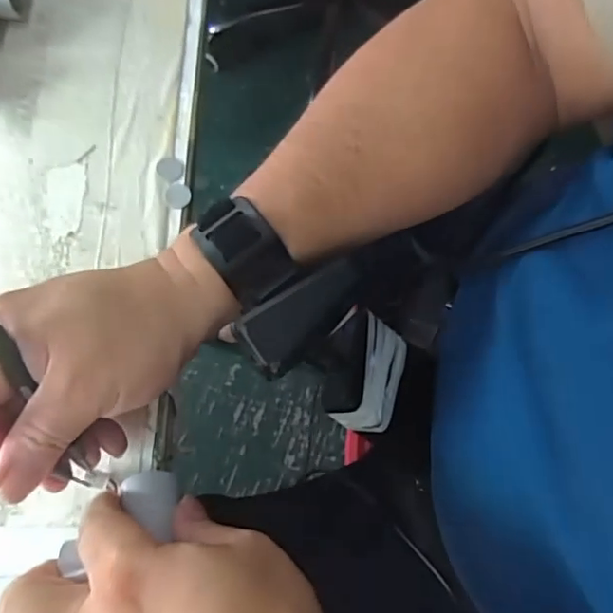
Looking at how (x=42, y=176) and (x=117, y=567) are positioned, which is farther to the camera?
(x=42, y=176)

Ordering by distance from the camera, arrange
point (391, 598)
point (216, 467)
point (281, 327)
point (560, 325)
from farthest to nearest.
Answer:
point (216, 467) → point (391, 598) → point (281, 327) → point (560, 325)

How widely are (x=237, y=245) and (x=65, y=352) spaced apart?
91mm

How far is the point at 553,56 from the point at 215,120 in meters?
1.171

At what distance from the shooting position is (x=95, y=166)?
0.394m

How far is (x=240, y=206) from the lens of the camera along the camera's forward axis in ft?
0.948

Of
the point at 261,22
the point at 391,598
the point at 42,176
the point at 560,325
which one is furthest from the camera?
the point at 261,22

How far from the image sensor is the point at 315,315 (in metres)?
0.285

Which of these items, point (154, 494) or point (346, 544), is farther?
point (346, 544)

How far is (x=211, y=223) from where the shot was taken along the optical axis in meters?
0.286

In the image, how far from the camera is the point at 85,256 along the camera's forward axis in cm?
37.3

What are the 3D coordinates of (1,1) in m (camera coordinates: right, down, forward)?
(-0.216, -0.217, 0.413)

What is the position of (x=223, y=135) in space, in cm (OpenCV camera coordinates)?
(-19.7, -40.8, 136.7)

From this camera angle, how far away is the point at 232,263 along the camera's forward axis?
11.02 inches

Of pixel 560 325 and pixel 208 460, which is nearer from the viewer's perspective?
pixel 560 325

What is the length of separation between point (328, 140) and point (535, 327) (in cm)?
13.6

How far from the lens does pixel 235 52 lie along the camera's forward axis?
129.8 cm

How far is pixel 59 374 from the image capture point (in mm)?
259

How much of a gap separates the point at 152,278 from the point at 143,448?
11.4cm

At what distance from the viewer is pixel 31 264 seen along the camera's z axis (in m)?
0.371

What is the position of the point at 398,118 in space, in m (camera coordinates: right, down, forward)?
(0.045, -0.093, 0.280)

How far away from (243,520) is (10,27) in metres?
0.393

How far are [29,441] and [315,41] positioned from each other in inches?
48.25
